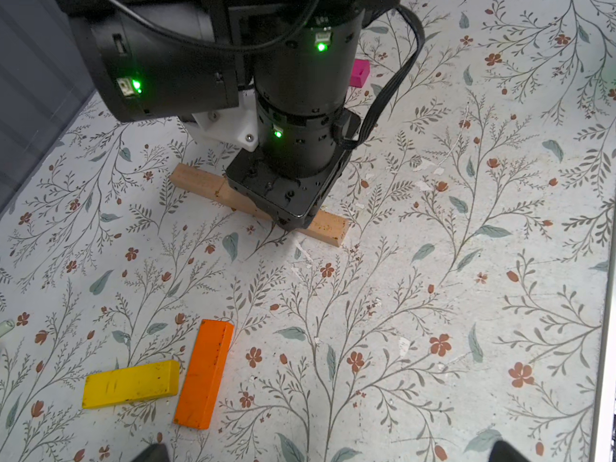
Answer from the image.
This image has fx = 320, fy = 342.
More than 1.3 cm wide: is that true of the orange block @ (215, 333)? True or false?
True.
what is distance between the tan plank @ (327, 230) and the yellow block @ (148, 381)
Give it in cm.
About 21.4 cm, straight-line.
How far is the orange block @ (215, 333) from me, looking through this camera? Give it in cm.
The orange block @ (215, 333) sits about 30.3 cm away.
